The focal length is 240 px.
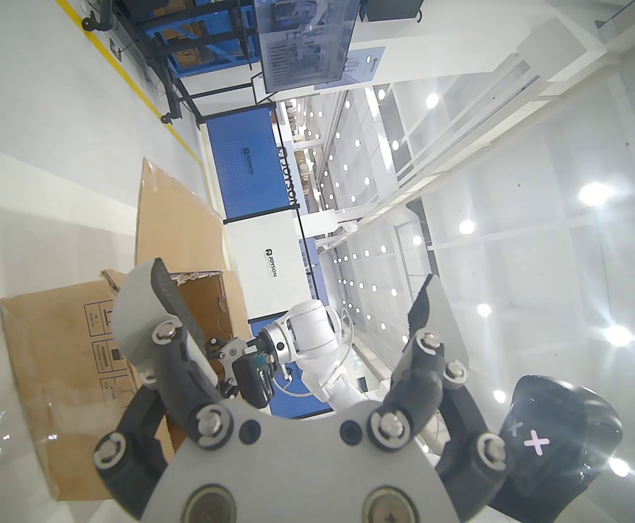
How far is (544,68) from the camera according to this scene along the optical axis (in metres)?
2.339

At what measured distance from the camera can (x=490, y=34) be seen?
236.9 cm

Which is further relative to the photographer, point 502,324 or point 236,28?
point 502,324

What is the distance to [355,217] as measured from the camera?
586.5cm

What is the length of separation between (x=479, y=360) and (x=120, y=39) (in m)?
6.257

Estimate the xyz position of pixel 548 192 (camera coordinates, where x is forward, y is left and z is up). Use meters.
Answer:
(3.079, -3.426, 1.030)

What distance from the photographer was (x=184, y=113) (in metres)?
2.768

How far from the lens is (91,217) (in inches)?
14.71

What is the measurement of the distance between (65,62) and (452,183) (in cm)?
507.2

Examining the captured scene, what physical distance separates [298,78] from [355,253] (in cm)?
516.5

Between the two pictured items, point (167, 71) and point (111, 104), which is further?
point (167, 71)

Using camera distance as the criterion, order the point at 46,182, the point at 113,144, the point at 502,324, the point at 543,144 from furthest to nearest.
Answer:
the point at 502,324 > the point at 543,144 > the point at 113,144 > the point at 46,182

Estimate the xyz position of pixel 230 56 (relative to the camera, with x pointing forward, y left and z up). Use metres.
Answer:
(2.357, 0.757, 2.192)

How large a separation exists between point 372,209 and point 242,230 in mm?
3651

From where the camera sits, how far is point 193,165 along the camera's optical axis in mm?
2746

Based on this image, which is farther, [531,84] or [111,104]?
[531,84]

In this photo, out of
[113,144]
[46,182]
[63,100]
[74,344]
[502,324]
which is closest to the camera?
[74,344]

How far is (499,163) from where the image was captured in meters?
3.538

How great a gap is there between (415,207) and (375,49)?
3.165 m

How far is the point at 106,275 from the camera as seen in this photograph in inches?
8.72

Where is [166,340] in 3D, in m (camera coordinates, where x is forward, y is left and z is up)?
(0.082, 0.048, -0.026)

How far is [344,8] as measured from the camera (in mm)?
1656

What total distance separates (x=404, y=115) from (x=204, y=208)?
510.0 cm
